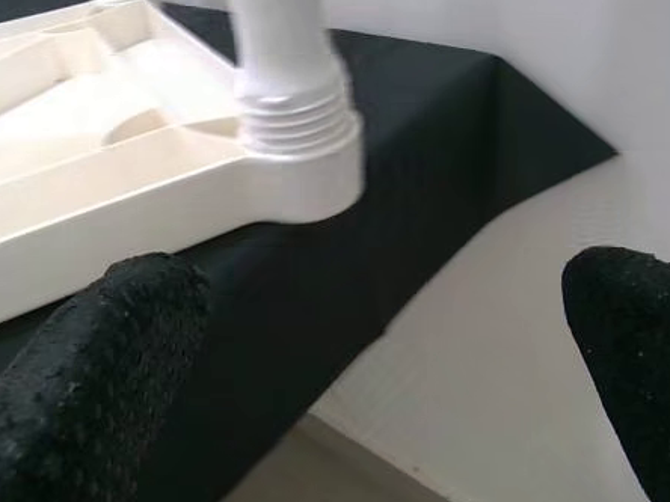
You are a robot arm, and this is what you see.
The depth of the spot at (85, 364) is 6.8 centimetres.
The spot at (418, 82) sits 38.6 centimetres from the camera.
The distance between the camera and the spot at (267, 241) comes out to 27.0 centimetres.
Between the spot at (403, 103) and the spot at (666, 306), the one lying at greater depth is the spot at (403, 103).
Straight-line distance, the spot at (85, 364) to the spot at (157, 380): 1.6 centimetres.
